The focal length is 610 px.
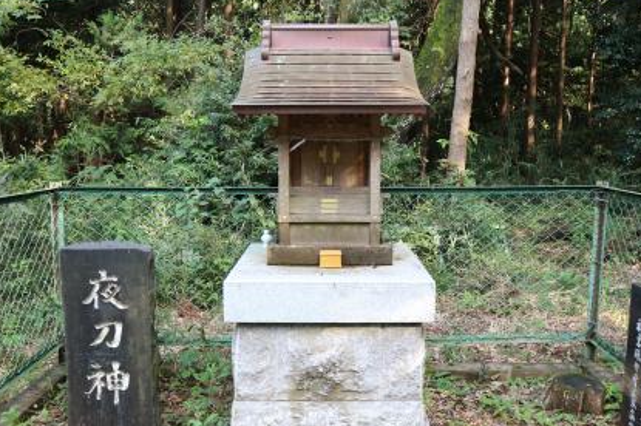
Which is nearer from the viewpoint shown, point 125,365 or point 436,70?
point 125,365

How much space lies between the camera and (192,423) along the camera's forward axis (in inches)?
150

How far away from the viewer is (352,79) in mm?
3439

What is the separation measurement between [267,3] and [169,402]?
7973 millimetres

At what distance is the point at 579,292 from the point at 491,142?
6460 millimetres

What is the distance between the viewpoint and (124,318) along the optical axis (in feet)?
11.8

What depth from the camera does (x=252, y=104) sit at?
10.7ft

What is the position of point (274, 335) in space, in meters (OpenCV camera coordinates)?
(-0.25, 0.67, 3.31)

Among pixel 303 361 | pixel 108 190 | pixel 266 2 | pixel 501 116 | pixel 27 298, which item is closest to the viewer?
pixel 303 361

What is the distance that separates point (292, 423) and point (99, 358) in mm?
1218

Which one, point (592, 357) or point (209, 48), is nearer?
point (592, 357)

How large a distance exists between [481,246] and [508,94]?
7978mm

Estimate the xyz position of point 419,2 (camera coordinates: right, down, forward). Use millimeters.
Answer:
(1892, -4017, 11773)

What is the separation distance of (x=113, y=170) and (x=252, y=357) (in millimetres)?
6825

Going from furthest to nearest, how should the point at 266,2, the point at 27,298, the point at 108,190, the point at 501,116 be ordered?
the point at 501,116
the point at 266,2
the point at 27,298
the point at 108,190

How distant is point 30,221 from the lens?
22.0 ft

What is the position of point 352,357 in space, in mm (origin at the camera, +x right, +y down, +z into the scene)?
(177, 788, 3298)

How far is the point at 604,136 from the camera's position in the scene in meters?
12.4

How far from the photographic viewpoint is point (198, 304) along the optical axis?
6441 millimetres

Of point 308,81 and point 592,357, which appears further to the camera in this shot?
point 592,357

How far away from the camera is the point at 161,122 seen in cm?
838

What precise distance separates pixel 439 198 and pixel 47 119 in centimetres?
779

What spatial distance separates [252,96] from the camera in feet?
10.9
